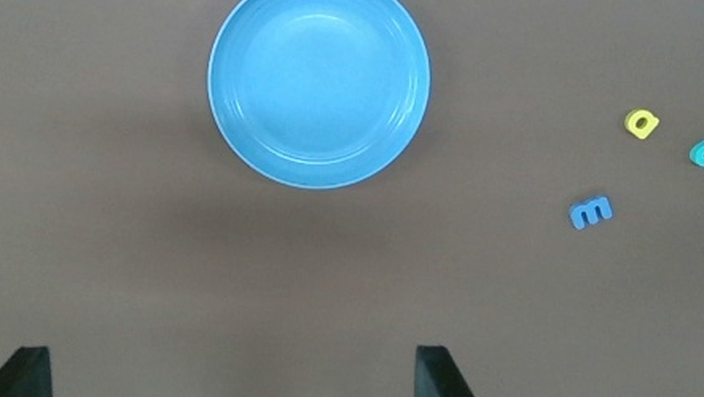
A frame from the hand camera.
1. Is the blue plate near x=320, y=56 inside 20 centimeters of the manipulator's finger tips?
No
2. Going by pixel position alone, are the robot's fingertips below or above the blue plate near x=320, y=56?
Below
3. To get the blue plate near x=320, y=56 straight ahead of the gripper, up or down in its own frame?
Up
